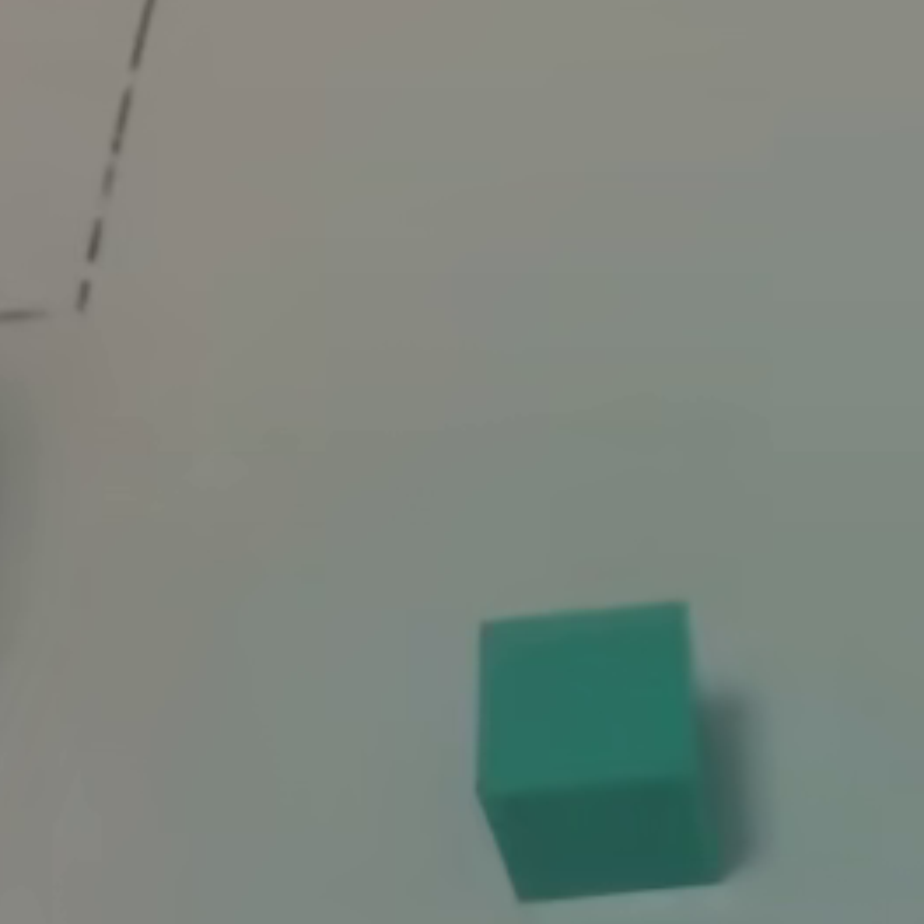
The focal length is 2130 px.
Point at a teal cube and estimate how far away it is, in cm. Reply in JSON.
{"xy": [589, 743], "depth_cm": 39.0}
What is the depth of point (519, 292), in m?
0.517
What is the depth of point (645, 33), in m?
0.569
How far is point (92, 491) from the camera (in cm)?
49.1
